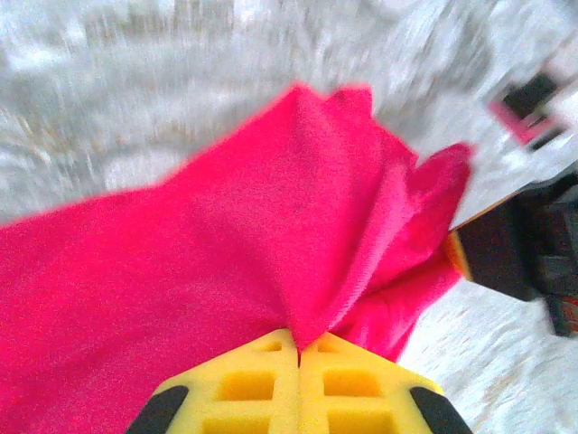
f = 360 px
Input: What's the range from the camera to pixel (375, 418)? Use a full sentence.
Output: Along the camera's viewing axis, pixel (375, 418) is 58 millimeters out.
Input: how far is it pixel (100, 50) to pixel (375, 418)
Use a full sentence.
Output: The vector from pixel (100, 50) to pixel (375, 418) has a length of 299 millimeters.
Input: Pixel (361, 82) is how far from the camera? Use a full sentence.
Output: Pixel (361, 82) lies at roughly 320 millimeters from the camera.
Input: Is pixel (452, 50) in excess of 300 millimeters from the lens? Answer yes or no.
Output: yes
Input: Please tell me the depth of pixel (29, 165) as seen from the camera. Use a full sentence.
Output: In this image, the depth of pixel (29, 165) is roughly 229 millimeters.
